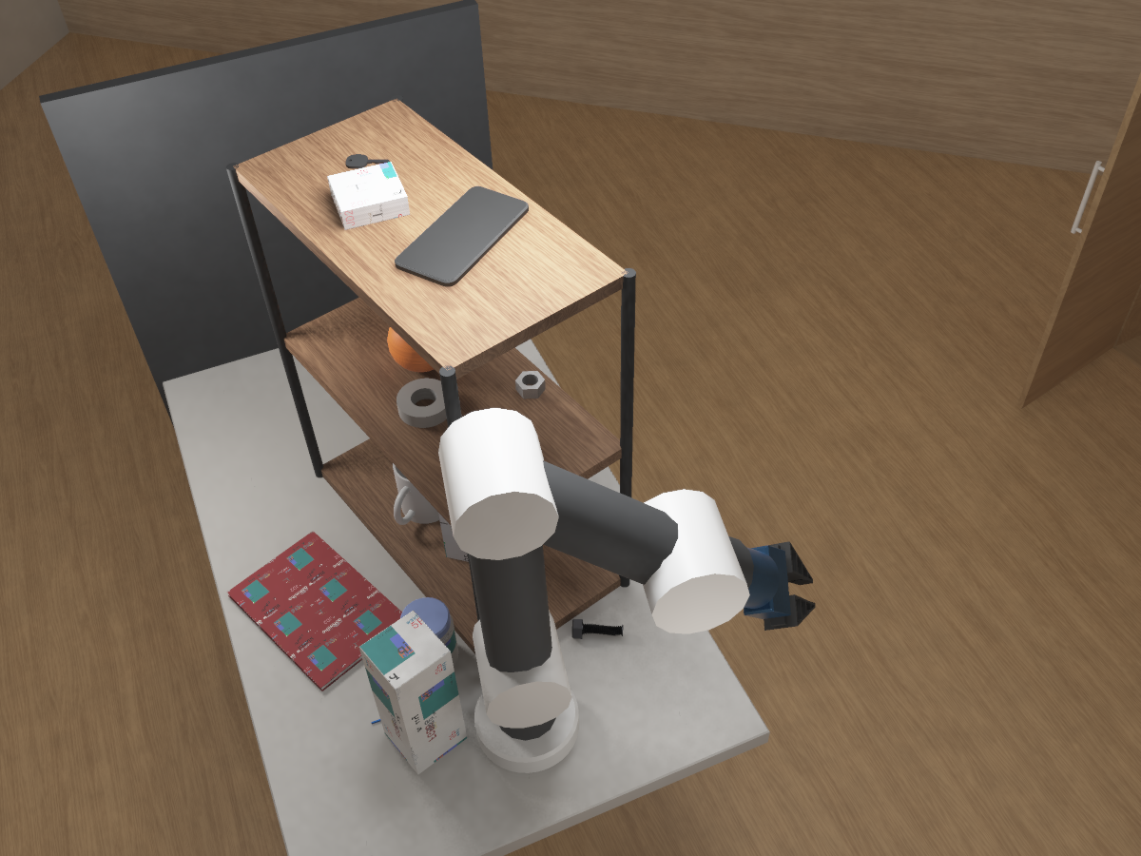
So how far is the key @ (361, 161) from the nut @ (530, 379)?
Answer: about 0.33 meters
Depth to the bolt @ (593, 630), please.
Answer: about 1.50 meters
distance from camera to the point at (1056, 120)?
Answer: about 3.24 meters
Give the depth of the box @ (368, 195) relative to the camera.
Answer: about 1.24 meters
